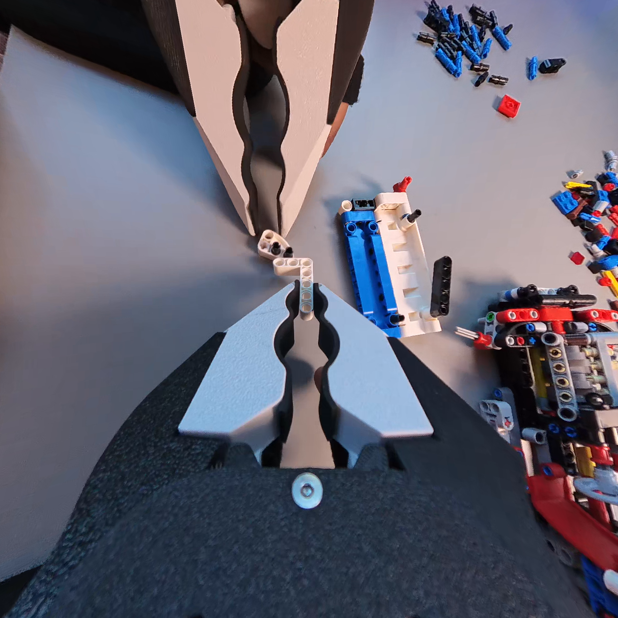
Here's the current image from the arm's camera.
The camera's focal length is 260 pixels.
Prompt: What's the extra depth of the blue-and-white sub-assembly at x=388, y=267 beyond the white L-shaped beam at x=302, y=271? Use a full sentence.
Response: The blue-and-white sub-assembly at x=388, y=267 is more remote from the camera than the white L-shaped beam at x=302, y=271 by 2.3 cm.

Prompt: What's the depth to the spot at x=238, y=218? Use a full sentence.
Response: In camera coordinates, the spot at x=238, y=218 has a depth of 17.0 cm.

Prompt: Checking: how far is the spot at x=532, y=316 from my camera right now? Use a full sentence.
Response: The picture puts the spot at x=532, y=316 at a depth of 16.0 cm.

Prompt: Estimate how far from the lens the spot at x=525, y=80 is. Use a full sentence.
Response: Seen from the camera, the spot at x=525, y=80 lies at a depth of 24.7 cm.

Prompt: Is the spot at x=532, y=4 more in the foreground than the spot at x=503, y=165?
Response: no

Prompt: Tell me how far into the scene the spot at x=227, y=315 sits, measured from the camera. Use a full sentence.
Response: In camera coordinates, the spot at x=227, y=315 has a depth of 15.6 cm.

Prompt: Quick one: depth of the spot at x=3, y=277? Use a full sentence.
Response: The spot at x=3, y=277 lies at roughly 14.0 cm from the camera.

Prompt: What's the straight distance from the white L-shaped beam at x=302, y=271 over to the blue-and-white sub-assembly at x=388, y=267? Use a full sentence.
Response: Measured in 3D, the distance from the white L-shaped beam at x=302, y=271 to the blue-and-white sub-assembly at x=388, y=267 is 6.1 cm.

